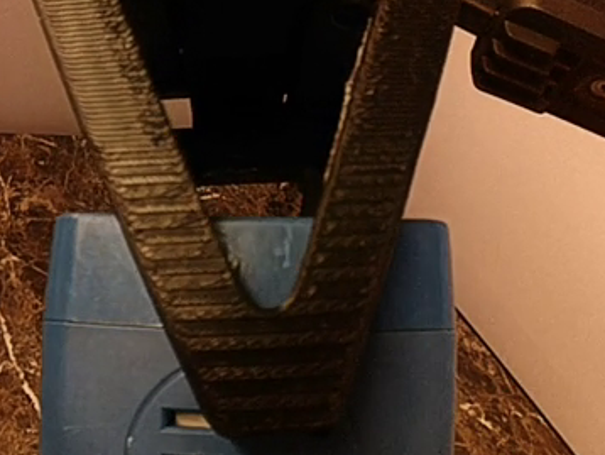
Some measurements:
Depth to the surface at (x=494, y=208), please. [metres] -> 0.701 metres.
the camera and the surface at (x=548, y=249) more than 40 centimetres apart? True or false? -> True.
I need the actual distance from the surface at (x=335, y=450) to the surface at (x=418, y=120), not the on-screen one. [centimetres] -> 4.3 centimetres.
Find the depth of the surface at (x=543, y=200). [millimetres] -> 642 millimetres.
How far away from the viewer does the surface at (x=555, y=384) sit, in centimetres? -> 62.7 centimetres.
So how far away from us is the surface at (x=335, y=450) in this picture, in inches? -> 2.9 inches.
